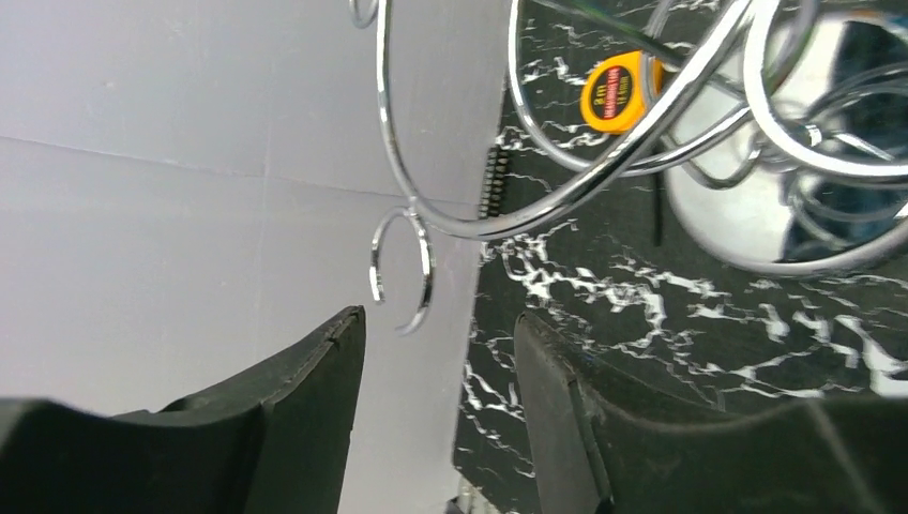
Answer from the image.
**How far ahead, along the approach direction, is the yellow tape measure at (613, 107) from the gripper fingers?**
22.9 cm ahead.

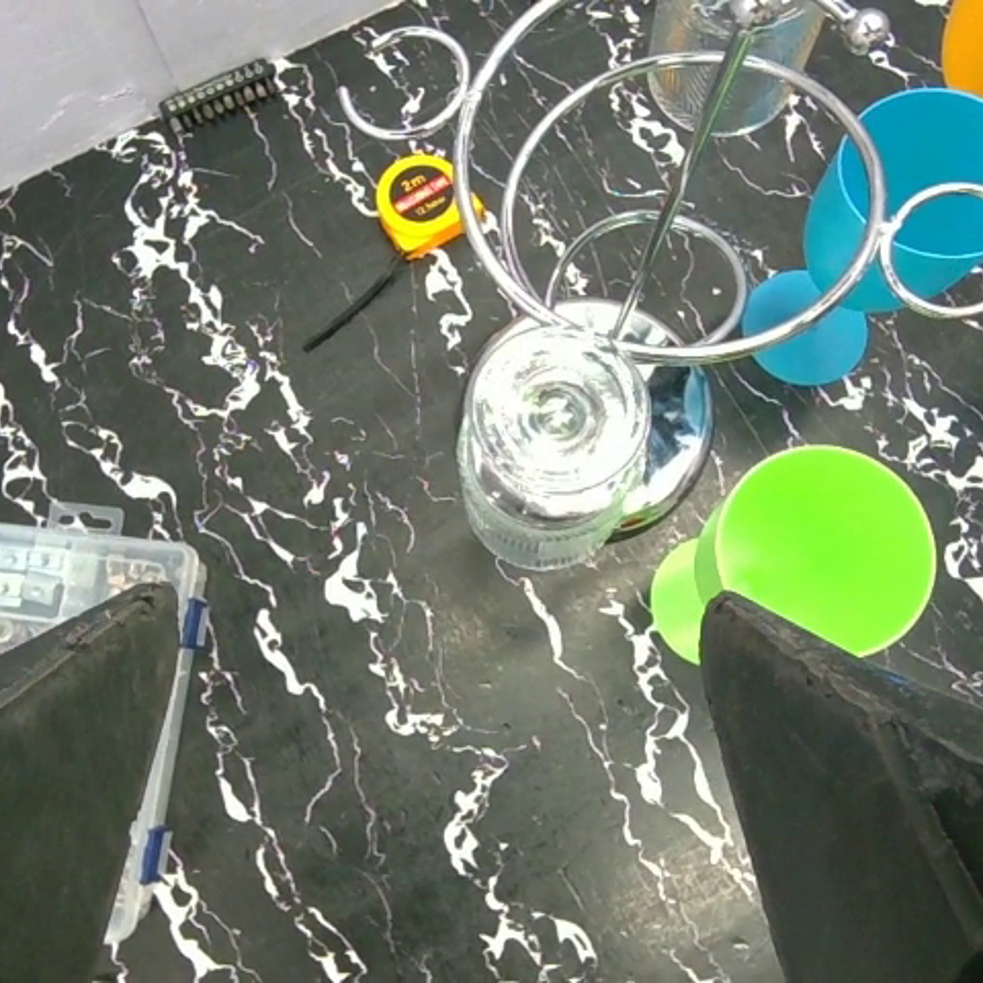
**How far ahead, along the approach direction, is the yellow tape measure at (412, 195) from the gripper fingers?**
41.1 cm ahead.

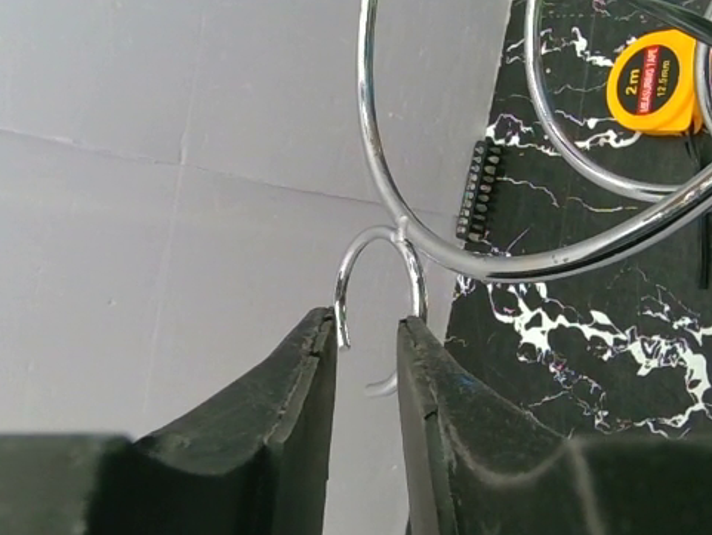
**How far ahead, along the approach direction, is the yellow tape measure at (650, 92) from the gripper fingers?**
21.3 cm ahead.

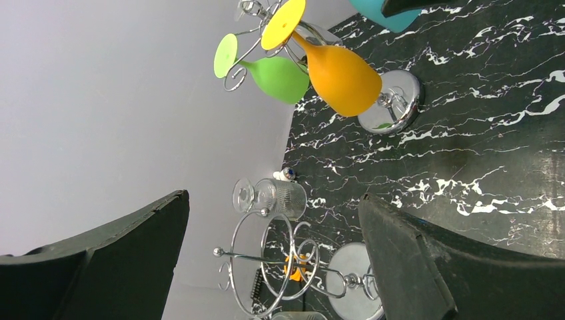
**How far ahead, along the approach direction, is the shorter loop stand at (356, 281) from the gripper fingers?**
8.5 cm ahead.

